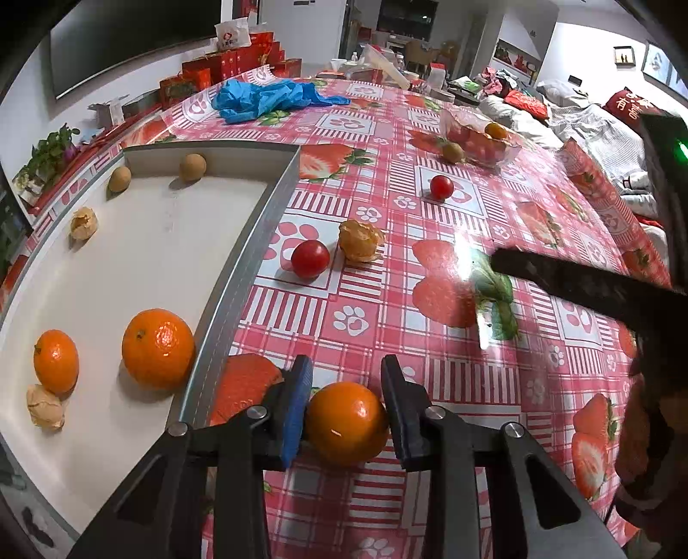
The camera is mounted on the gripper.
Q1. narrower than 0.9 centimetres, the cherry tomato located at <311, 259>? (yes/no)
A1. no

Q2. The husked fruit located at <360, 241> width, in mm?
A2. Just about 26 millimetres.

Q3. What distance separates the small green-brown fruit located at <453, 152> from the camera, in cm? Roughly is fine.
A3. 27 centimetres or so.

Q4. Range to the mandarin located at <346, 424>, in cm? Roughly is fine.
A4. Approximately 9 centimetres.

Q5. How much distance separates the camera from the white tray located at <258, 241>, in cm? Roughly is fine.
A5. 14 centimetres or so.

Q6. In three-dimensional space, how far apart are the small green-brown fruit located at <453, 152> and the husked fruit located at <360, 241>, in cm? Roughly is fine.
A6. They're about 22 centimetres apart.

